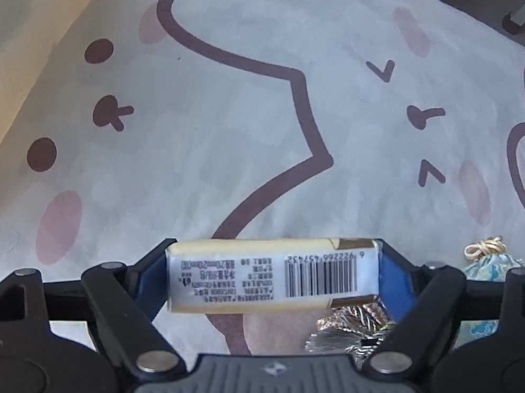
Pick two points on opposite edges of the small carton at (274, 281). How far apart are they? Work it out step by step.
Physical size ≈ 2.4 cm
Edge pixels: (274, 239), (275, 311)
Size in the image = √((275 − 274)² + (311 − 239)²) = 72 px
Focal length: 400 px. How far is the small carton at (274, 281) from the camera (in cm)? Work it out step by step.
Distance from the camera = focal length × physical size ÷ size in the image = 400 × 2.4 ÷ 72 = 13.3 cm
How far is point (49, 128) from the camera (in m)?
0.243
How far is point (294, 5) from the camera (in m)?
0.301
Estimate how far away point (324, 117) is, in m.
0.272
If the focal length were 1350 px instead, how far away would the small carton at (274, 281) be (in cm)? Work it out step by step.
Distance from the camera = focal length × physical size ÷ size in the image = 1350 × 2.4 ÷ 72 = 45.0 cm
